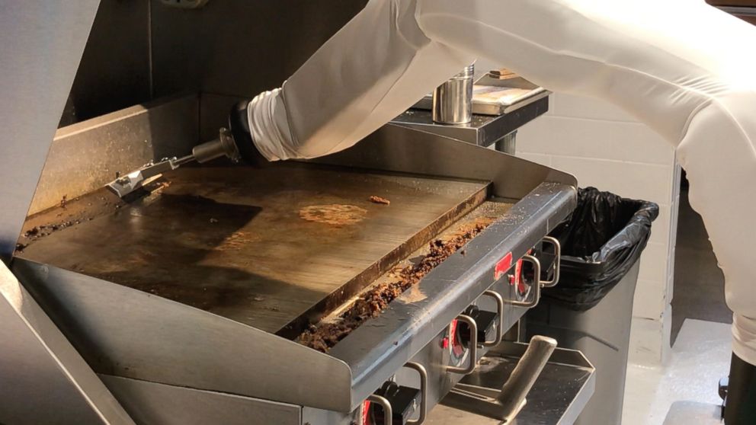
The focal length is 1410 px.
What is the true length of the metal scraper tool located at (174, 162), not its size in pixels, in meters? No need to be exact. around 0.27 meters
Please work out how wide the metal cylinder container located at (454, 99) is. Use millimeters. around 92 millimeters
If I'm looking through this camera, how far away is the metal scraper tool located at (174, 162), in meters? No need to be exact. around 3.01 meters
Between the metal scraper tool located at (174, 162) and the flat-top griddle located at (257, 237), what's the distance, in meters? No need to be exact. around 0.39 meters
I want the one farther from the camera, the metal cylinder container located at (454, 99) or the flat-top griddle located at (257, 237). the metal cylinder container
